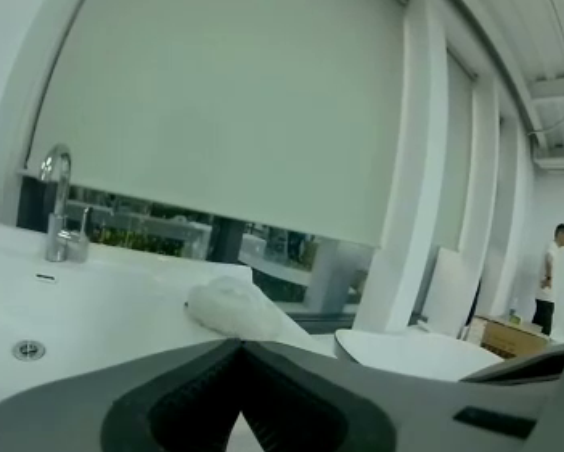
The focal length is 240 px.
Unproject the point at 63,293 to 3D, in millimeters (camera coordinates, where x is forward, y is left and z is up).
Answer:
(332, 402, -132)

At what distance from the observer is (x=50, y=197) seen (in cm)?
64.1

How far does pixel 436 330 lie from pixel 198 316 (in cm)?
209.5

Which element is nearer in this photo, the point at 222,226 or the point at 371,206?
the point at 222,226

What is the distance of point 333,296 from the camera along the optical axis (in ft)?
5.119

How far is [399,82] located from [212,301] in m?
1.429

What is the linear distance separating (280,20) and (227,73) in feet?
1.173

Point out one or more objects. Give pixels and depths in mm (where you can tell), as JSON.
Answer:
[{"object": "person", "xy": [555, 274]}, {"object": "white cloth", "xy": [238, 306], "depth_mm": 398}, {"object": "faucet", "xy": [57, 208], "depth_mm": 378}]

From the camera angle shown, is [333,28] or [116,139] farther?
[333,28]

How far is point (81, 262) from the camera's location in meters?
0.437

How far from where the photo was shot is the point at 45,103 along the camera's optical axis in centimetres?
47.0

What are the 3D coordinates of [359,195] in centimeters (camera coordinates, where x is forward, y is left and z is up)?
(111.9, -35.9, 13.9)

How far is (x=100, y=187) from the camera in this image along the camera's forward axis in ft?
1.975

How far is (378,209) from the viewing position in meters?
1.201

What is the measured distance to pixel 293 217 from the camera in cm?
95.5

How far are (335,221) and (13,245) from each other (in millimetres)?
1104

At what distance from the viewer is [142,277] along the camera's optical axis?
49.3 cm
